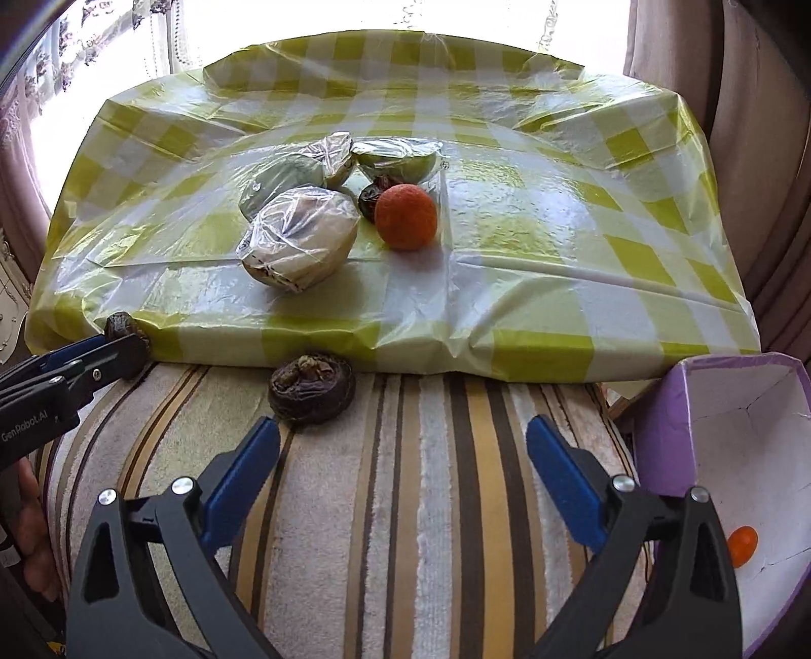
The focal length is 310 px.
**Question:** Of the two sideways gaps around the yellow checked cloth seen at [581, 259], is the gap to the left border the larger one?
**Answer:** Yes

**Question:** Sorting detections by x descending, would the yellow checked cloth seen at [581, 259] come after or before an object sitting exactly at the image centre?
**Answer:** Before

